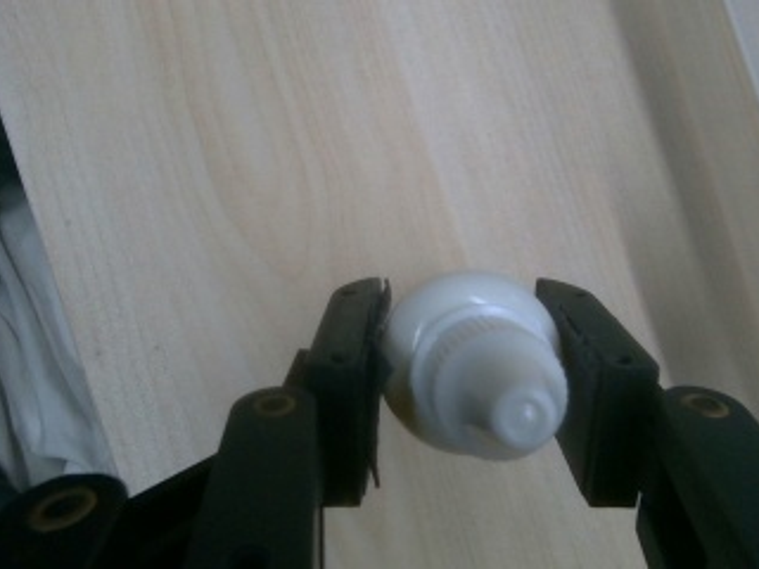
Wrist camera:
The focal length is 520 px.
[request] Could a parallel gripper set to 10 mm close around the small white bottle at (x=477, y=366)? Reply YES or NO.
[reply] NO.
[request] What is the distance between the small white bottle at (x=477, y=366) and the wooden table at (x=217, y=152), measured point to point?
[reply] 10.6 cm.
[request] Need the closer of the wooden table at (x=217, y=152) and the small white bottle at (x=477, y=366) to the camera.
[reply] The small white bottle.
